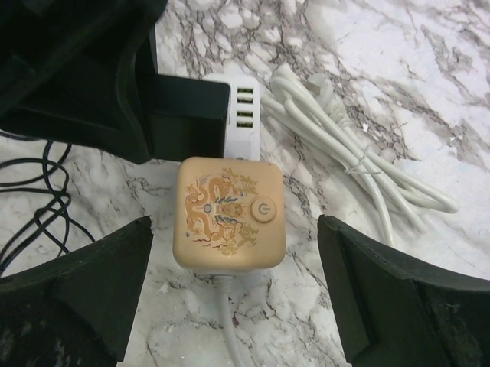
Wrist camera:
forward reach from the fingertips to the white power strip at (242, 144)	9 centimetres.
